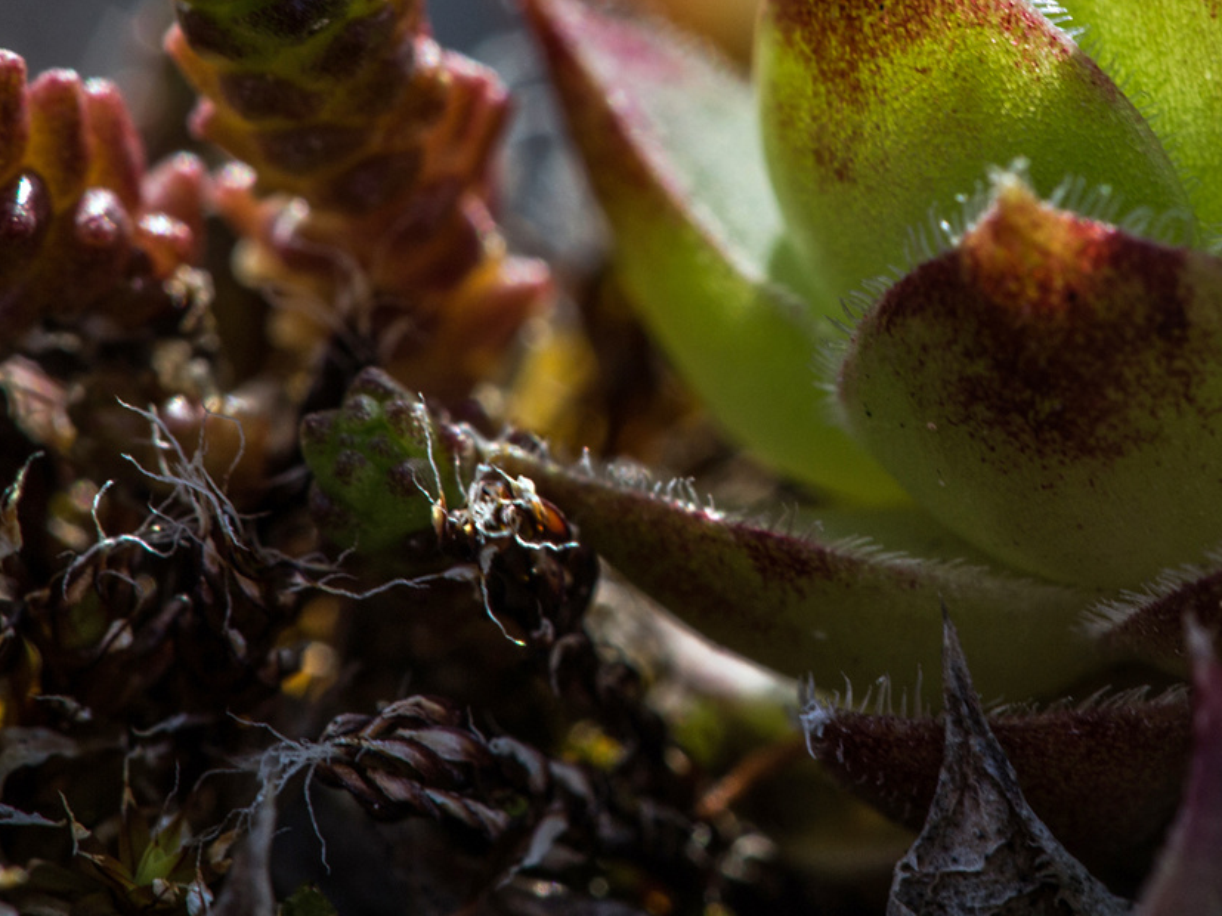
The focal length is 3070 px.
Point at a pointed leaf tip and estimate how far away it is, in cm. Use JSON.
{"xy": [1116, 396], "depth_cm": 6.6}
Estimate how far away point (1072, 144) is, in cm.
6.9
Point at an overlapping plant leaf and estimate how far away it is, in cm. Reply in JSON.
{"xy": [822, 585], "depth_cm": 7.0}
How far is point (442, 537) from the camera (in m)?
0.069
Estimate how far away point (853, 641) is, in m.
0.072
